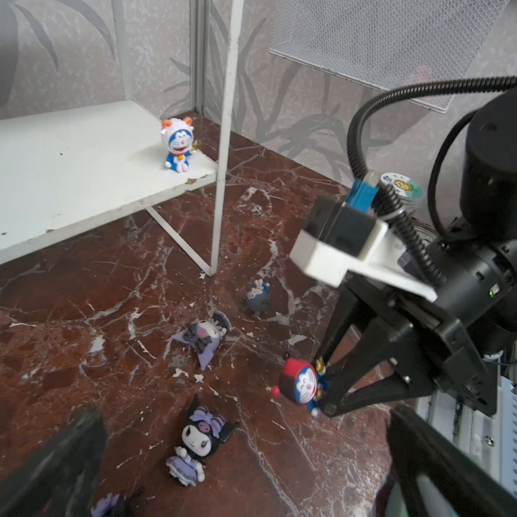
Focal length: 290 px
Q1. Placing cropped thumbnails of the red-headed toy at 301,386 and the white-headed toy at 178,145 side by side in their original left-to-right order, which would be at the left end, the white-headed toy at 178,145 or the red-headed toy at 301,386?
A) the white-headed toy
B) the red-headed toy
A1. A)

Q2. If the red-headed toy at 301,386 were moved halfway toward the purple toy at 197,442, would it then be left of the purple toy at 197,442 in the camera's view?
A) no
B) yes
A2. A)

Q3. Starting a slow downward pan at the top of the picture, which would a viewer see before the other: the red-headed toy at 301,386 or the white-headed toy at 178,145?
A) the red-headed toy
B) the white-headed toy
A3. B)

